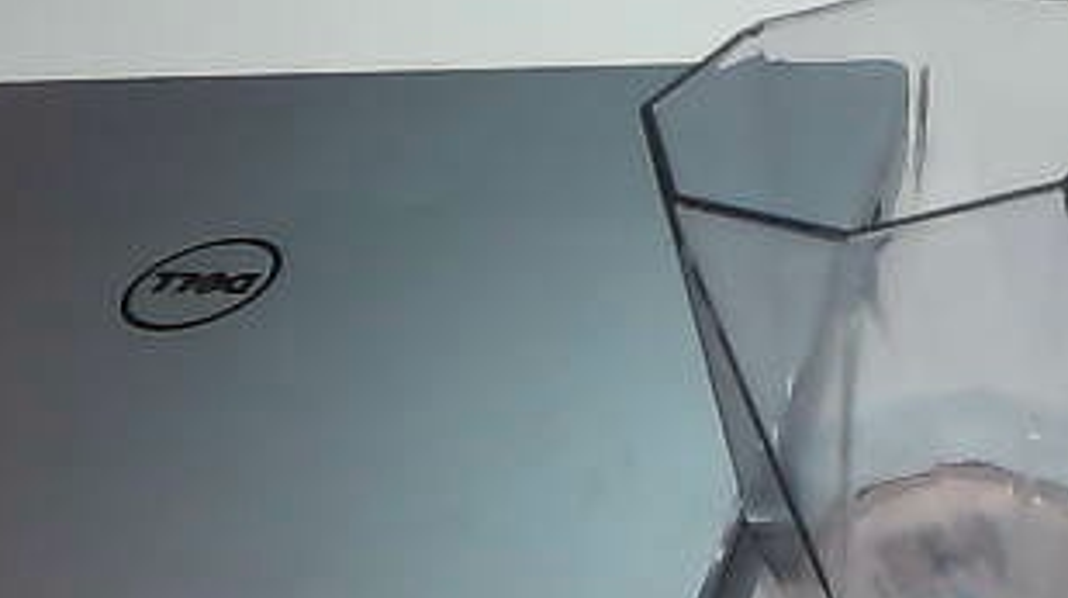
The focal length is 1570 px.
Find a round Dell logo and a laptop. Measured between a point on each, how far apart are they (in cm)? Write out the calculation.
Round Dell logo: pixel (195, 285), depth ≈ 39.5 cm
Laptop: pixel (219, 395), depth ≈ 35.5 cm
Offset across the image ≈ 3.2 cm
Depth offset = 39.5 - 35.5 = 4.0 cm
Total distance = √(offset across the image² + depth offset²) = √(3.2² + 4.0²) = 5.1 cm
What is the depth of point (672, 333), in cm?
34.6
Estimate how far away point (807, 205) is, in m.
0.290
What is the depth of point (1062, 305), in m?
0.229
